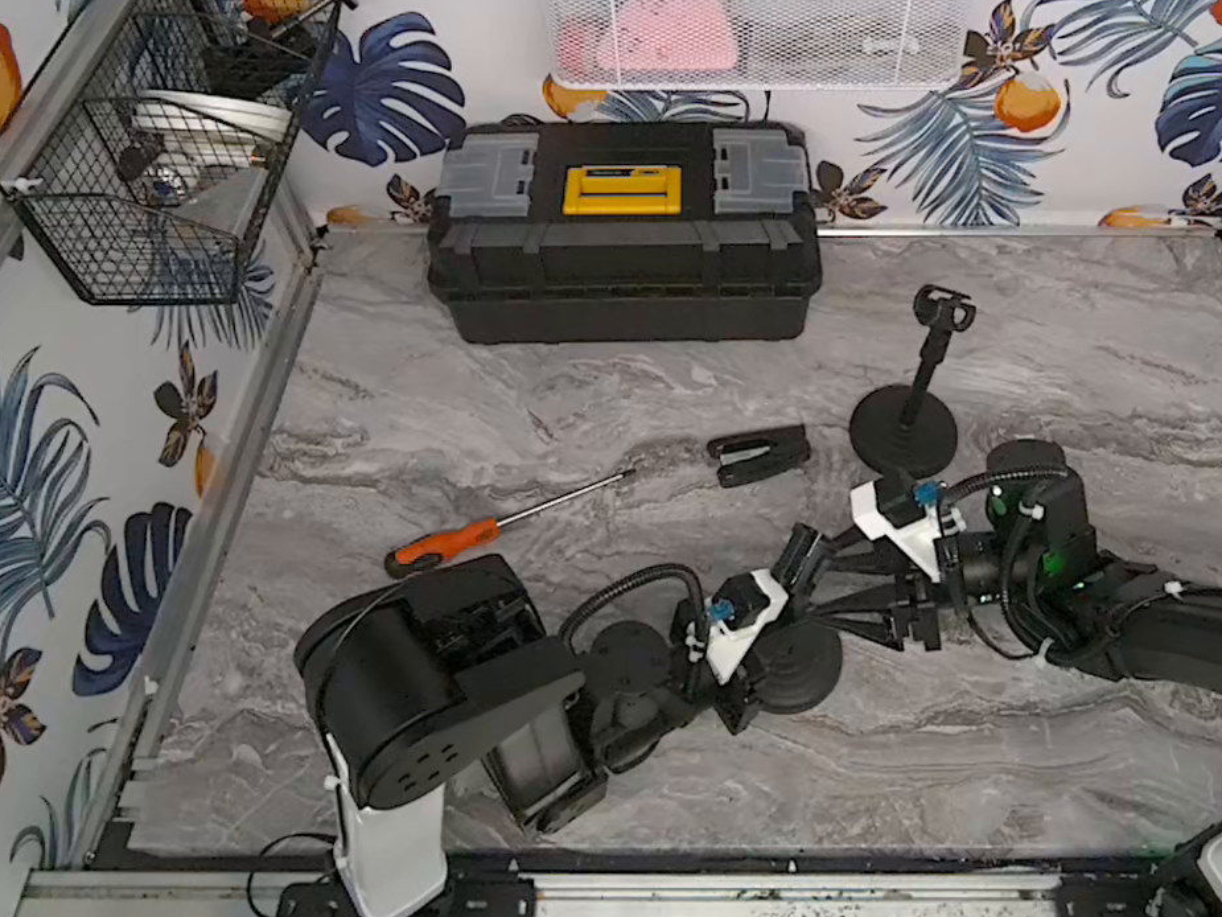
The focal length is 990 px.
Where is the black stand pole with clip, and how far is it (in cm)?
(946, 312), 89.1 cm
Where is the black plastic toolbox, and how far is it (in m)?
(542, 230), 0.999 m
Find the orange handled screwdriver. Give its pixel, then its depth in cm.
(423, 547), 93.9 cm
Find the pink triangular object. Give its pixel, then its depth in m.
(674, 17), 0.914 m
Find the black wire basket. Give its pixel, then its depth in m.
(143, 168), 0.848 m
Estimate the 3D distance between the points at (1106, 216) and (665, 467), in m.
0.68
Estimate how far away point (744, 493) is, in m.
1.00
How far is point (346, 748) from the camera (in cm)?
48.4
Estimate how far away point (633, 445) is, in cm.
104.1
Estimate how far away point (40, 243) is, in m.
0.75
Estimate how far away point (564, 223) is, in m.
1.01
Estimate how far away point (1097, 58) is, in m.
1.08
